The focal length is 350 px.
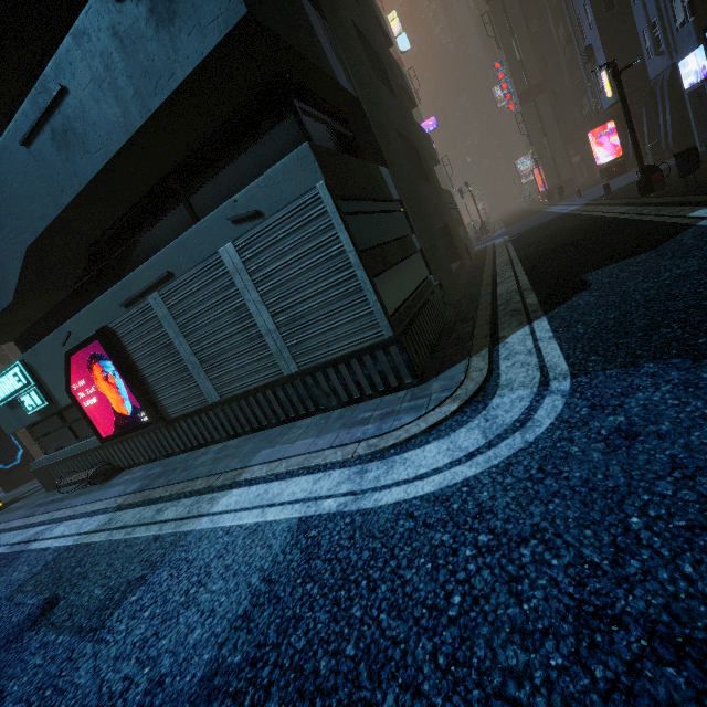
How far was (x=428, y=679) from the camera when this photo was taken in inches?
66.1

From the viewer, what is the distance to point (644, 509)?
196 cm

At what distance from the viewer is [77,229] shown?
23.5 feet

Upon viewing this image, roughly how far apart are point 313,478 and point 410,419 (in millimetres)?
1320

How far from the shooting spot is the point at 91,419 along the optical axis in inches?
355

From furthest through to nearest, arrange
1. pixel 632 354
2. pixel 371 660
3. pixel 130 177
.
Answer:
pixel 130 177 → pixel 632 354 → pixel 371 660

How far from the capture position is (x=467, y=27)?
3063 inches

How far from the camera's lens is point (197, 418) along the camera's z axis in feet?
22.8

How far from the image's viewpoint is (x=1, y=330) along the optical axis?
370 inches

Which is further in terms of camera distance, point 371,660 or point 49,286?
point 49,286

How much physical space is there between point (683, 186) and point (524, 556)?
1281 cm

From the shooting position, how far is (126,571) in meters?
3.98

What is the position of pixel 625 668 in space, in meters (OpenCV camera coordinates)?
(1.08, 1.25, 1.41)

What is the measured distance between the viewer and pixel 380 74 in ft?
40.5

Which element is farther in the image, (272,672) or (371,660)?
(272,672)

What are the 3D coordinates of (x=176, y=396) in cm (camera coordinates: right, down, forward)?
(-347, 83, 691)

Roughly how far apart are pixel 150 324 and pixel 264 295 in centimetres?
260

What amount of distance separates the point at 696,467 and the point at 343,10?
38.9 ft

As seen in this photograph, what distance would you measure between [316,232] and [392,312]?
157 cm

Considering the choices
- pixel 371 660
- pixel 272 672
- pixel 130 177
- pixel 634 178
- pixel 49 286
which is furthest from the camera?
pixel 634 178

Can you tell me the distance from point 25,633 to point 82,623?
3.09ft

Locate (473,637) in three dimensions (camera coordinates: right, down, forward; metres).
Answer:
(0.60, 1.41, 1.76)

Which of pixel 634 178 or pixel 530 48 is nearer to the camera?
pixel 634 178
